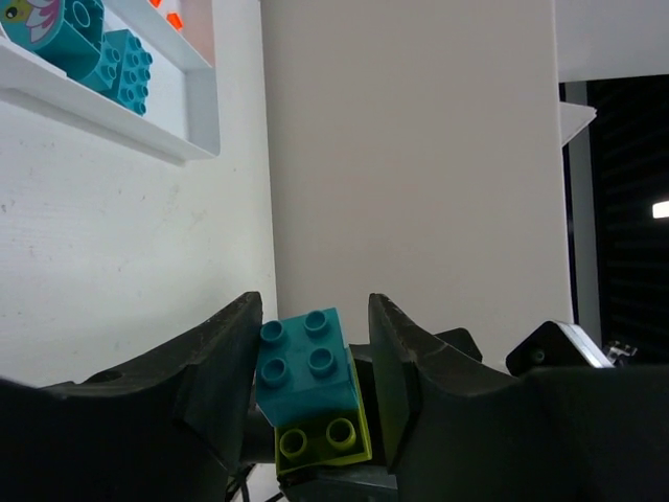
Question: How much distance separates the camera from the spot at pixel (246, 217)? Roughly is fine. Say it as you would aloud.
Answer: Twenty-four inches.

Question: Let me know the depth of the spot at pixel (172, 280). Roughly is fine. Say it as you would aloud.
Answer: Sixteen inches.

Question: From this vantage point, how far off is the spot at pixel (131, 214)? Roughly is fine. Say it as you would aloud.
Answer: Thirteen inches.

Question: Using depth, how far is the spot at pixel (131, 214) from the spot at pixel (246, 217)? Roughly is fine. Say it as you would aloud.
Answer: Eleven inches.

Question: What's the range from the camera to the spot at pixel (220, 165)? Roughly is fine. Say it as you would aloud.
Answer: Twenty-one inches.

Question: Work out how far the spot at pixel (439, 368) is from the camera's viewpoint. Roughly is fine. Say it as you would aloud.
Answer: Three inches.

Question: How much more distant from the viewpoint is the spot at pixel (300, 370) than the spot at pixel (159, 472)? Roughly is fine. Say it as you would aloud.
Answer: Three inches.

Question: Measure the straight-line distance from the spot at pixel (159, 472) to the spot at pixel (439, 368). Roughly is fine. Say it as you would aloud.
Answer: Two inches.

